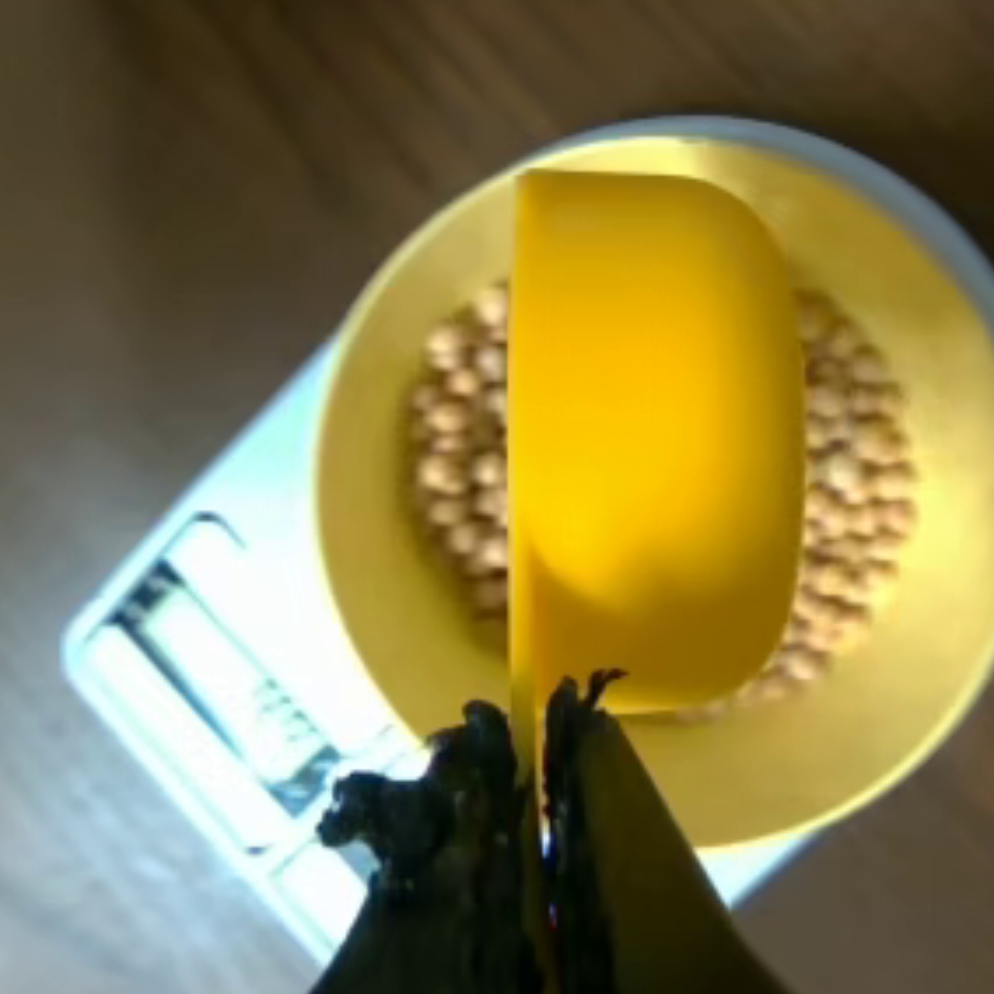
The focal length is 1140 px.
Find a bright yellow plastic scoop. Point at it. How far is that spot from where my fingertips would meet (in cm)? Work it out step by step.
Where the fingertips would meet: pixel (494, 824), depth: about 9.5 cm
Bright yellow plastic scoop: pixel (659, 355), depth: about 11.3 cm
Forward = object depth - fingertip depth = 11.3 - 9.5 = 1.8 cm
Right of the fingertips: about 1.6 cm
Down from the fingertips: about -4.0 cm
Distance = sqrt(forward^2 + right^2 + down^2) = sqrt(1.8^2 + 1.6^2 + (-4.0)^2) = 4.7 cm
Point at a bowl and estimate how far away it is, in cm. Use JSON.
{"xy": [768, 768], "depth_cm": 20.1}
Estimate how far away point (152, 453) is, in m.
0.296
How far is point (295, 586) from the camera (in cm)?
26.6
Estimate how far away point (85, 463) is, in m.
0.300
